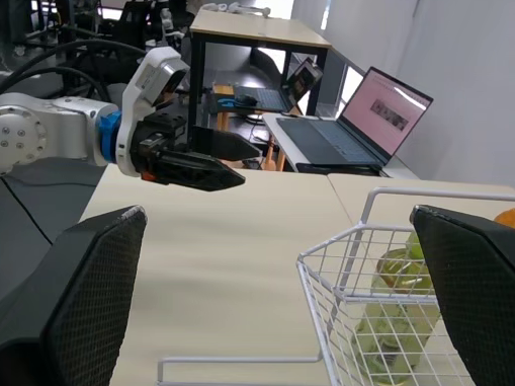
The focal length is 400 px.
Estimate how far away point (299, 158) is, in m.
1.042
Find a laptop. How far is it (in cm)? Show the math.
Pixel: (383, 110)
Edge pixels: (305, 155), (420, 93)
Apparent size = √((420 - 305)² + (155 - 93)²) = 131 px
Physical size ≈ 34.3 cm
Depth = focal length × physical size / apparent size = 400 × 34.3 / 131 = 104.7 cm
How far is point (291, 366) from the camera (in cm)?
36.7
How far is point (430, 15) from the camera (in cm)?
118.1
